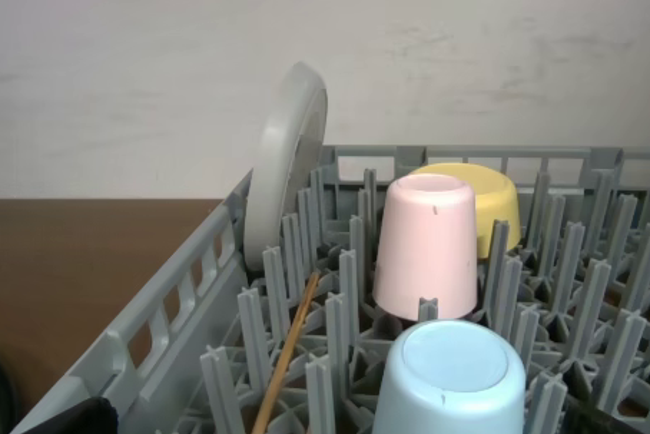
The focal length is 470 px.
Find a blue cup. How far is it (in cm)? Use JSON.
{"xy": [445, 413], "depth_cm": 17.8}
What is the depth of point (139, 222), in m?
0.596
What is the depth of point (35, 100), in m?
0.615
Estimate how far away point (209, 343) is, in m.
0.333
